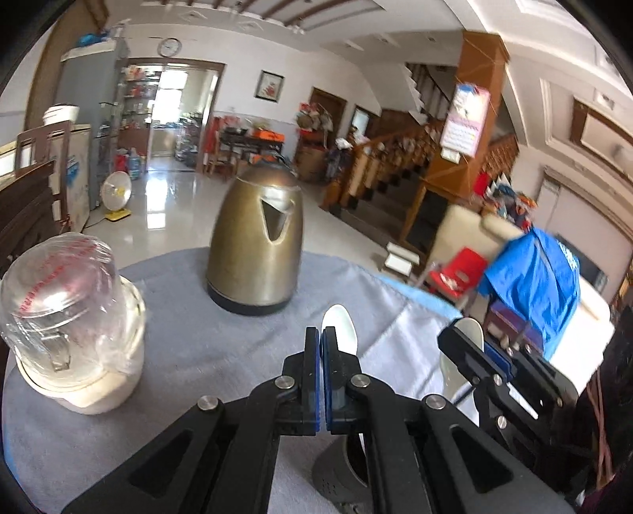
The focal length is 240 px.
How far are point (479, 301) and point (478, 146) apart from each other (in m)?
1.28

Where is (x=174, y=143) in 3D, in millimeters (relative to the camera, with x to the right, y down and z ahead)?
(-2401, -2172, 3204)

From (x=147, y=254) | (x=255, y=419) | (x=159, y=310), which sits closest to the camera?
(x=255, y=419)

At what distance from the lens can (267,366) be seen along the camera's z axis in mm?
293

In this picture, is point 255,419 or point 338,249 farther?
point 338,249

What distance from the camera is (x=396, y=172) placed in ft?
10.73

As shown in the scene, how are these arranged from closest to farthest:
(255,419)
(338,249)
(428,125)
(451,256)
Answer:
1. (255,419)
2. (451,256)
3. (338,249)
4. (428,125)

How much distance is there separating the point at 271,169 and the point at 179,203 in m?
2.47

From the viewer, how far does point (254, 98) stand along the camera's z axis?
11.043ft

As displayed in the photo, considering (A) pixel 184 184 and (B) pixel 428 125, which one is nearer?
(A) pixel 184 184

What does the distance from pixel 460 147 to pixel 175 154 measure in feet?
13.61

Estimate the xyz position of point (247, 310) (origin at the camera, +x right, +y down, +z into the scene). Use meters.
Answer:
(-0.103, 0.060, 0.357)

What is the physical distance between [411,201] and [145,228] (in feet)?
9.53

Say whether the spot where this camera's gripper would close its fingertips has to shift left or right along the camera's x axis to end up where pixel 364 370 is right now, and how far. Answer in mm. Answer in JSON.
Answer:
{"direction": "right", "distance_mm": 72}

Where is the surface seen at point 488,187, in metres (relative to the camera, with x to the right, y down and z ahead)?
(2.627, -1.272, 2.826)

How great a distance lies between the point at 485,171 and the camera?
2.53 m

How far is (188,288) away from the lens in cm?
37.2

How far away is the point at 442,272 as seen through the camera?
1.58m

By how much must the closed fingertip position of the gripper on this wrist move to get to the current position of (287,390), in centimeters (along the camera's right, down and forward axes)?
(-0.9, 0.6, -5.4)

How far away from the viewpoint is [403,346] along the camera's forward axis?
38.5 cm

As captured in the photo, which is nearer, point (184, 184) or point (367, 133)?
point (184, 184)

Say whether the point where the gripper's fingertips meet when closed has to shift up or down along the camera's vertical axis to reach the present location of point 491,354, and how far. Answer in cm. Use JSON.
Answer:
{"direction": "down", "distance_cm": 2.7}

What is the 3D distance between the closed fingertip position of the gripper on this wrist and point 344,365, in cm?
3.7

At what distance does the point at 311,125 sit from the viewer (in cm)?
423.0

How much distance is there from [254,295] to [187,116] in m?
4.30

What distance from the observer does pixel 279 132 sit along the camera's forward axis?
13.124ft

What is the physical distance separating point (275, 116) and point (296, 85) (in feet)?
2.51
